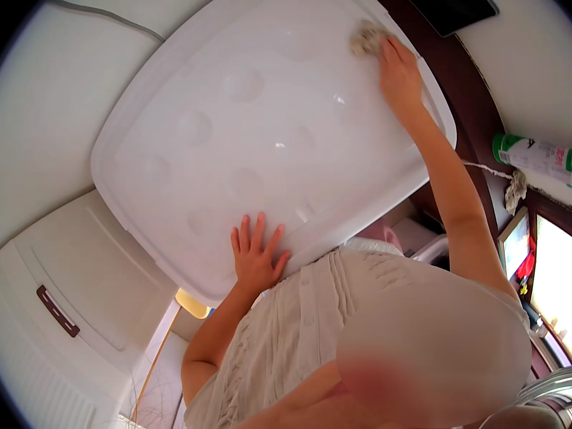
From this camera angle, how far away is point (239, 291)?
0.445m

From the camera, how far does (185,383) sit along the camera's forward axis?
294mm

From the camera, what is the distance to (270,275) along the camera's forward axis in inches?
17.43

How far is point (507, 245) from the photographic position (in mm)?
407

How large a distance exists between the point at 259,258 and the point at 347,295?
0.680 feet

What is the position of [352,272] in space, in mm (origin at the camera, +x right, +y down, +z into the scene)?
(102, 89, 318)

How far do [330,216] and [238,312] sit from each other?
0.276 metres

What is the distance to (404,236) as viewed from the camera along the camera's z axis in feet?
3.851

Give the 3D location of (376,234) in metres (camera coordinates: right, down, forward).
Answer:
(0.258, 0.055, 0.588)

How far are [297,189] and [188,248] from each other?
0.282 meters

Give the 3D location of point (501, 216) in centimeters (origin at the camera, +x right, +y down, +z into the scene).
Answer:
(61.9, -0.1, 40.3)

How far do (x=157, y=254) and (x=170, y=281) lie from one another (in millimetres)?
117

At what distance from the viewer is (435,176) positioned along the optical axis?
303mm

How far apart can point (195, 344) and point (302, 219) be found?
13.05 inches

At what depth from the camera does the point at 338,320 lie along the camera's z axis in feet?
0.812

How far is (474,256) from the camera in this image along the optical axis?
216mm

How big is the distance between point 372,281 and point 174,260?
0.445 m

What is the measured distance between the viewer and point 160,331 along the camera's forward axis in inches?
44.86
